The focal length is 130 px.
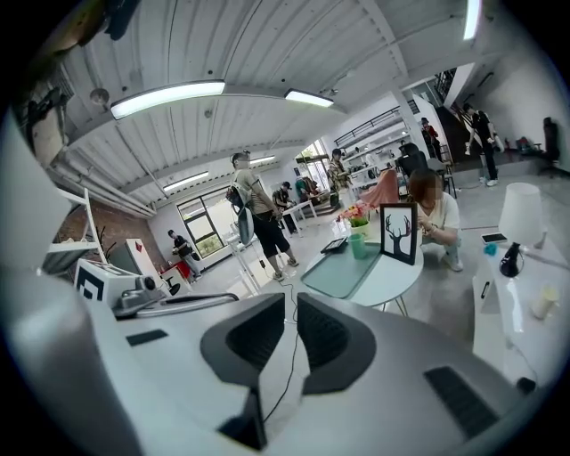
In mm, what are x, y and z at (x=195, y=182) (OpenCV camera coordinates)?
(-3022, -1447, 3709)

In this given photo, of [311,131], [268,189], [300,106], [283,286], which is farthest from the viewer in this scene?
[268,189]

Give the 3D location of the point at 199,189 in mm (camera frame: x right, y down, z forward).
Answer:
(-3081, -1290, 4007)

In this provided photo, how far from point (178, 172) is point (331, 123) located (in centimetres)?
441.6

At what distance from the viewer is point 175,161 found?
2.286 metres

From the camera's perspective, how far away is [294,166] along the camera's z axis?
505.9 centimetres

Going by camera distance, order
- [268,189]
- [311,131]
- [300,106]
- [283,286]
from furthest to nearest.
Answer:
[268,189] > [311,131] > [300,106] > [283,286]

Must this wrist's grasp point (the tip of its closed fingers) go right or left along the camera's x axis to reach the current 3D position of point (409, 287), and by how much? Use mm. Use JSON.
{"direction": "right", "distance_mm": 343}

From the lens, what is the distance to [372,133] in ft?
8.864

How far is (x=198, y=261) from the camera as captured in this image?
372.7 cm

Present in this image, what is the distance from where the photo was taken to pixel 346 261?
0.540m

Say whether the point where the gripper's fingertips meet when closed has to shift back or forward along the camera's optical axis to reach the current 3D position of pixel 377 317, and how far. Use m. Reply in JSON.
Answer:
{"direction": "back", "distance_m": 0.049}

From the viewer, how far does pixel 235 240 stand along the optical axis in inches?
92.75

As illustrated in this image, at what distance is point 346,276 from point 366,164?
373.2 centimetres

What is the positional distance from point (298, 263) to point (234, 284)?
127.9 centimetres

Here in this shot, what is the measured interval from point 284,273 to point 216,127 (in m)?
2.932

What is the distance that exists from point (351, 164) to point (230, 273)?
4.363 metres

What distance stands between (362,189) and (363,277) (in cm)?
379.6

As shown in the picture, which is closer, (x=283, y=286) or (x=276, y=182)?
(x=283, y=286)

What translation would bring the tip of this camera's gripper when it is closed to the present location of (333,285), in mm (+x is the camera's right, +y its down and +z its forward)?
(161, 151, 328)

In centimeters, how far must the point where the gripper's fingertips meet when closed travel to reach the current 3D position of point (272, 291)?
181.2

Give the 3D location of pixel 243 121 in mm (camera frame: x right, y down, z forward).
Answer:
(-915, -2117, 2216)

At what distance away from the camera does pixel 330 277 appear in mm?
487

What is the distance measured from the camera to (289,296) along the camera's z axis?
4.932ft

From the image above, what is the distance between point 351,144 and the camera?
10.825ft

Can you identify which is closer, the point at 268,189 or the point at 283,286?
the point at 283,286

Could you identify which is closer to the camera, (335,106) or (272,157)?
(335,106)
